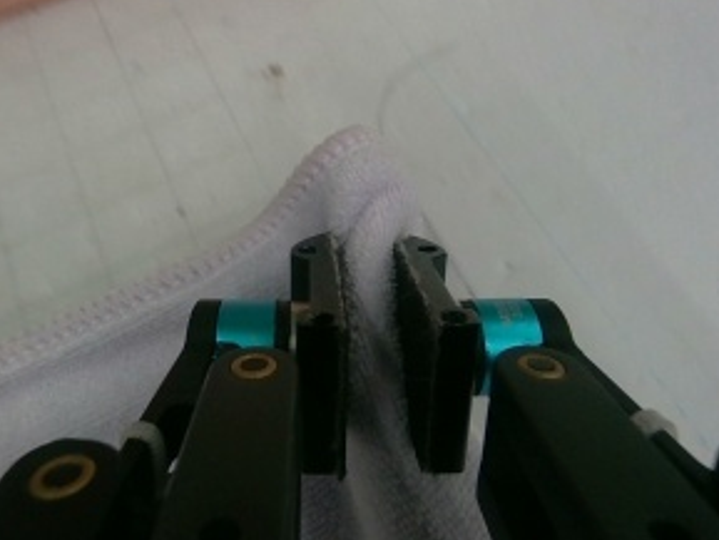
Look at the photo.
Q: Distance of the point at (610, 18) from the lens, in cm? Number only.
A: 17
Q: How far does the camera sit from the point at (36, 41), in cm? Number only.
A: 17
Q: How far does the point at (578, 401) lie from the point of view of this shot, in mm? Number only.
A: 66
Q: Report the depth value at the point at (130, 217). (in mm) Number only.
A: 141
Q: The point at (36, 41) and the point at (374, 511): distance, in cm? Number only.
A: 17
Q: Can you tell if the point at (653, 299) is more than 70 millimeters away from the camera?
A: Yep
